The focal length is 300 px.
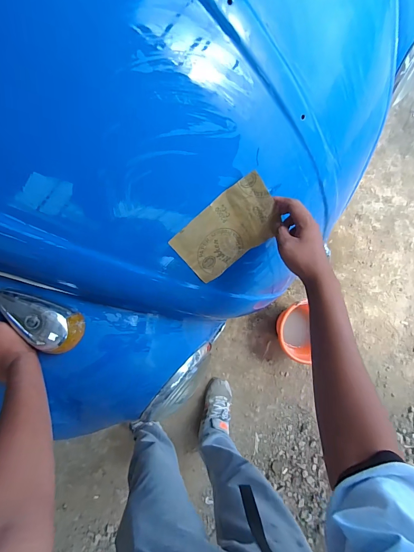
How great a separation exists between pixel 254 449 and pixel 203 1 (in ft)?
4.540

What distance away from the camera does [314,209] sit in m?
0.593

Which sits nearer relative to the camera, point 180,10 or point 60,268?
point 180,10

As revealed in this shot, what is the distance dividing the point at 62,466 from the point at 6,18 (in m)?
1.306

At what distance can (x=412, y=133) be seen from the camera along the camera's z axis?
1.451m

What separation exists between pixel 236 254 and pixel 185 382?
1.014ft

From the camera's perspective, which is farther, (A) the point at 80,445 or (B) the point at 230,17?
(A) the point at 80,445

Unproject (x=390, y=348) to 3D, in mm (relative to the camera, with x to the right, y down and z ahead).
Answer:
(797, 316, 1343)

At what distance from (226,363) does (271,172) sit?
914 mm

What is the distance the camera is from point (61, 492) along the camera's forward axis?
1110mm

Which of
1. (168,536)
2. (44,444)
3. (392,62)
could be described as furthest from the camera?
(392,62)

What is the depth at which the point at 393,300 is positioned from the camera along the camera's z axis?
136.6 cm

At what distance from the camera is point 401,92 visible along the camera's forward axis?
799mm

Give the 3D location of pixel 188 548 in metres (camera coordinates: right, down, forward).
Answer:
(-0.033, 0.478, 0.530)

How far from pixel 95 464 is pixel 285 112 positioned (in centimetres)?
127.4

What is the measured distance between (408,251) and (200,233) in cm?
128.1

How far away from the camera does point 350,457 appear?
0.337 meters

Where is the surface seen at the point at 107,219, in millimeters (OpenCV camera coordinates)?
(-179, -101, 537)

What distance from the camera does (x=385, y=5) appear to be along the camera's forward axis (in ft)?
1.845

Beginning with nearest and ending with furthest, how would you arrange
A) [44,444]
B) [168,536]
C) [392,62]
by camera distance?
[44,444], [168,536], [392,62]

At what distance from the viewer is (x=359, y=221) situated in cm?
136.8

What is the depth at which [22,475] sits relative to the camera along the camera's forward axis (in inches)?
11.17

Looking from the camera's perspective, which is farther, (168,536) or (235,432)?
(235,432)
